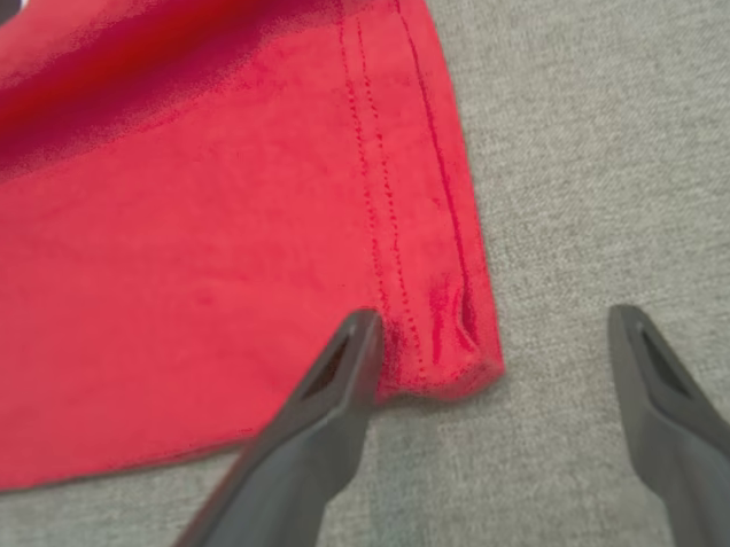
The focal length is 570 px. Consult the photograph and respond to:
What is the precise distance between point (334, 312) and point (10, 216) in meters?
0.10

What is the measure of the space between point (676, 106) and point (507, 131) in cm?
3.8

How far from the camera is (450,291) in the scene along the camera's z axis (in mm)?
112

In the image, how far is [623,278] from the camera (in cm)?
10.4

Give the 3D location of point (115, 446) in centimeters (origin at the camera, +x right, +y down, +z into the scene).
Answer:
(-5.1, 3.6, 12.7)

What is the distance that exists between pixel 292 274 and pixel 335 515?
0.164ft

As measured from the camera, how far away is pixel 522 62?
136 mm

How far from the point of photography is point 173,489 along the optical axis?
0.12 metres

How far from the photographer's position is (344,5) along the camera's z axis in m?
0.16

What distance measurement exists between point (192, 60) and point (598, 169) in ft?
0.37

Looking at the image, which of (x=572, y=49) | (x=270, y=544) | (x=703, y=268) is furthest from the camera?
(x=572, y=49)

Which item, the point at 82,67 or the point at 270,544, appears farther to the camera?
the point at 82,67

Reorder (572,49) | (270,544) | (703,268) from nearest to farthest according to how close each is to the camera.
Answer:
(270,544)
(703,268)
(572,49)

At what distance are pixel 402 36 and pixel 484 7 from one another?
0.03m

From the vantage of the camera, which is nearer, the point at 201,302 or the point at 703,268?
the point at 703,268

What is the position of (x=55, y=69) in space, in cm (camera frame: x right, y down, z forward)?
(-7.5, -5.0, 15.3)

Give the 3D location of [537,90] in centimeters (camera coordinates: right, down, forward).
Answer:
(4.1, -4.4, 13.0)

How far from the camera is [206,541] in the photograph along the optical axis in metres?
0.07

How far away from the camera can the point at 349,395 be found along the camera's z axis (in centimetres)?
8.8

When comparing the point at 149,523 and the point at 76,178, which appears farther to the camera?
the point at 76,178

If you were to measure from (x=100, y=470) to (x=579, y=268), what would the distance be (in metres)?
0.11

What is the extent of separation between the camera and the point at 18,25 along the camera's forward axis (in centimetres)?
15.4

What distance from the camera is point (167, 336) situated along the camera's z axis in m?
0.13
